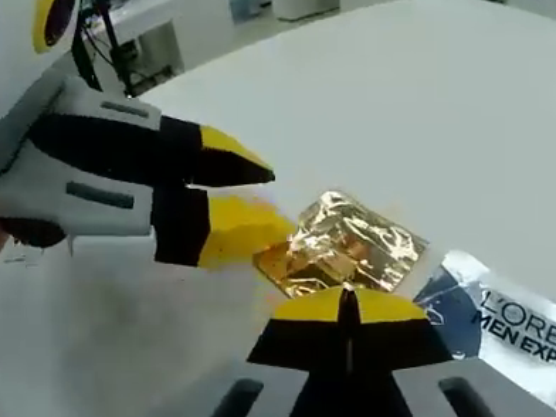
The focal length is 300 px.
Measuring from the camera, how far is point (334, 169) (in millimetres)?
196

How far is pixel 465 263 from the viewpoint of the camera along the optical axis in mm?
131

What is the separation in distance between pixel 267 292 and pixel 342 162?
0.337 ft

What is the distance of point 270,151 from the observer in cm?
22.2

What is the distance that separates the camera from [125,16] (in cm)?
137.9

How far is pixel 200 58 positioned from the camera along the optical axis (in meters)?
1.717

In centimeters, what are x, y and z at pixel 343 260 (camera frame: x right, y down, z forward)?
(3.3, 2.7, 15.0)

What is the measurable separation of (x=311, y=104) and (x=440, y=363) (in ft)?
0.782

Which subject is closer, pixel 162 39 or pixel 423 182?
pixel 423 182

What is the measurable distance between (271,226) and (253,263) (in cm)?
3.3

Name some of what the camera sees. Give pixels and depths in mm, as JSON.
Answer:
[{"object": "white table", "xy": [514, 109], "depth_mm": 199}, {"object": "silver sachet", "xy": [529, 342], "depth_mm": 91}, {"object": "crinkled gold foil sachet", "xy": [341, 246], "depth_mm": 156}]

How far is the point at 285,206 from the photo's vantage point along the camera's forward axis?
0.601 feet

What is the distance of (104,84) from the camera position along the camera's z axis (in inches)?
55.49

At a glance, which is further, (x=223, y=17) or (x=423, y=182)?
(x=223, y=17)

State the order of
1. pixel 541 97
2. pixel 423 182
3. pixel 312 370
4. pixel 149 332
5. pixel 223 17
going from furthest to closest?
pixel 223 17 > pixel 541 97 > pixel 423 182 > pixel 149 332 > pixel 312 370

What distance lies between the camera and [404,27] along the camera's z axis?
37.9 cm

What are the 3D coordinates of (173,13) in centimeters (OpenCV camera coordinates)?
(-68.8, -108.4, 142.9)

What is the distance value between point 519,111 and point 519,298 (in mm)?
190
